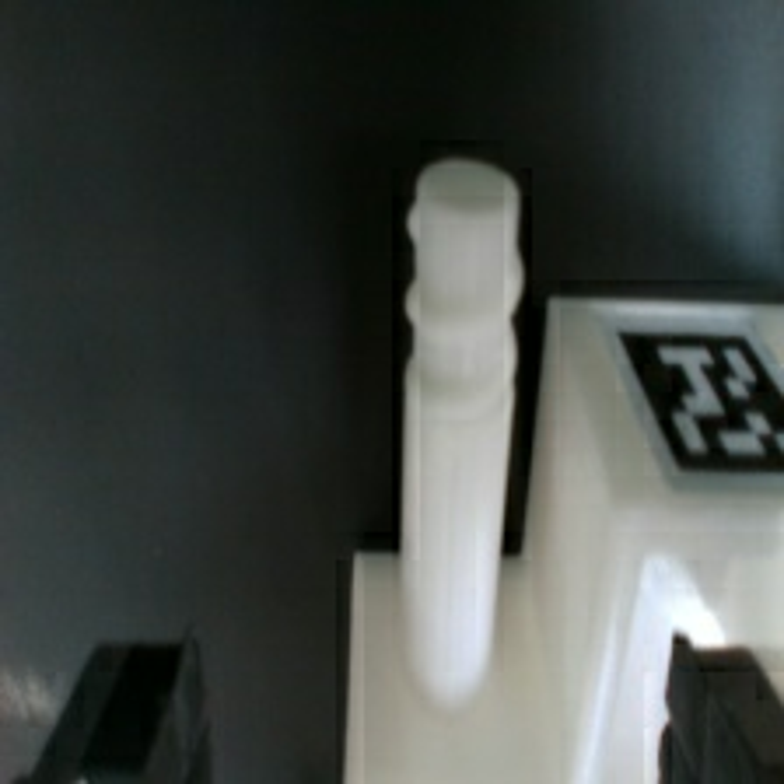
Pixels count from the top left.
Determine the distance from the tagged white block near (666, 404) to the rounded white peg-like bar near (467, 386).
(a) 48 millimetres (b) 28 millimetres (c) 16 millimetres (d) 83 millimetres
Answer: (b)
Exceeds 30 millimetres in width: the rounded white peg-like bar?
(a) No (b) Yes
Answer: (a)
